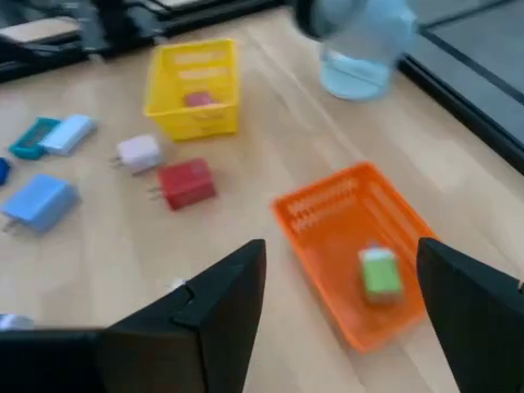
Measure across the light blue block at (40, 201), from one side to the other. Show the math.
Physical size: about 5.1 cm
Edge pixels: (25, 186), (58, 220)
Size in the image = sqrt((58 - 25)^2 + (220 - 186)^2) = 47 px
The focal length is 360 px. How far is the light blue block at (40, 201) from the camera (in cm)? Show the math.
Depth = focal length * physical size / size in the image = 360 * 5.1 / 47 = 39.1 cm
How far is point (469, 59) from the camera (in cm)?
208.0
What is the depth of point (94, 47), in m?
0.569
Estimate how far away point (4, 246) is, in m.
0.376
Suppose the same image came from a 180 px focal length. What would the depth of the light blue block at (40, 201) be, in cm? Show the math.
Depth = focal length * physical size / size in the image = 180 * 5.1 / 47 = 19.5 cm
